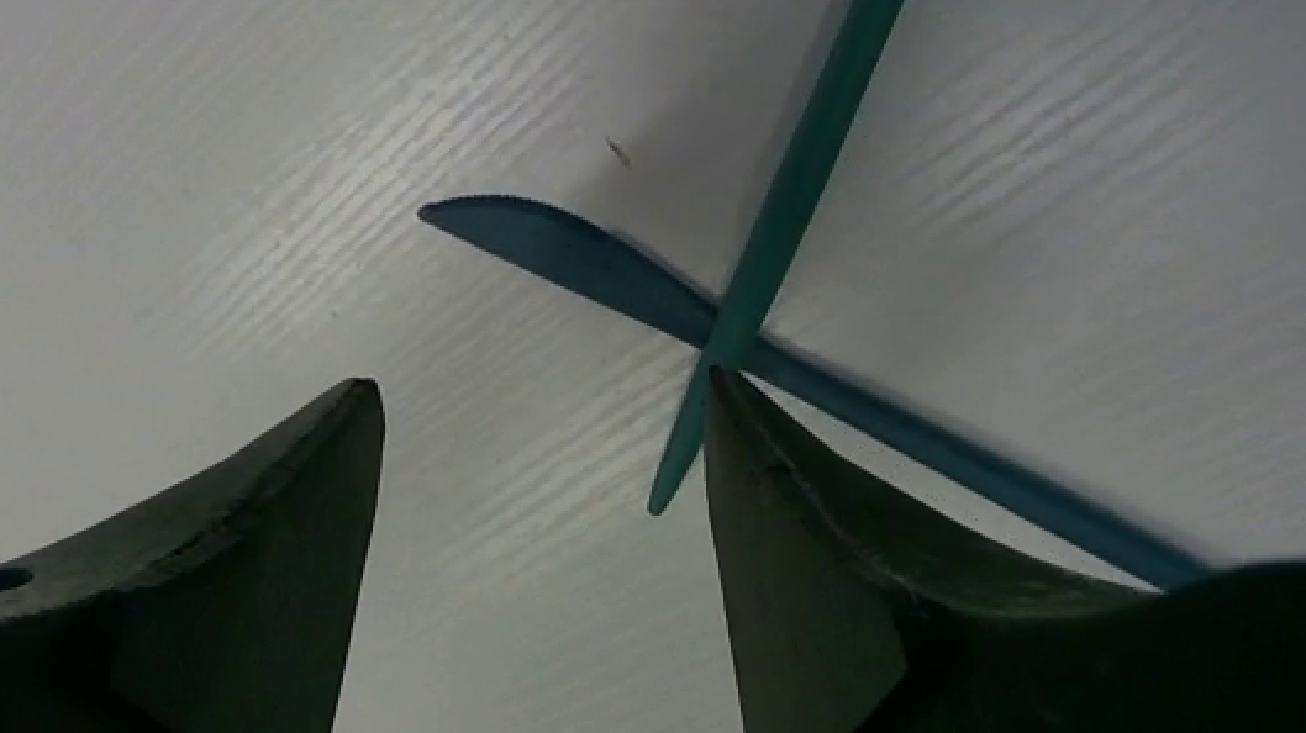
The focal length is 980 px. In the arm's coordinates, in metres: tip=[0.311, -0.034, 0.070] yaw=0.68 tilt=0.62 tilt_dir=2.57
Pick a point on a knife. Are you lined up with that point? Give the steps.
Knife: pixel (534, 238)
Spot straight below the gripper: (602, 297)
Offset right in the image ≈ -0.014 m
Offset up in the image ≈ 0.011 m
Image right, in the arm's axes = (cos(yaw), sin(yaw)) = (cos(0.68), sin(0.68)) = (0.778, 0.629)
Image up, in the arm's axes = (-sin(yaw), cos(yaw)) = (-0.629, 0.778)
Move = offset right × image right + offset up × image up = -0.014 × (0.778, 0.629) + 0.011 × (-0.629, 0.778) = (-0.018, 0.000) m
New position = tip + move = (0.311, -0.034) + (-0.018, 0.000) = (0.293, -0.034) m
Length of the move = √((-0.018)² + 0.000²) = 0.018 m
Lined up (within 0.02 m)? 0.018 < 0.02, so yes
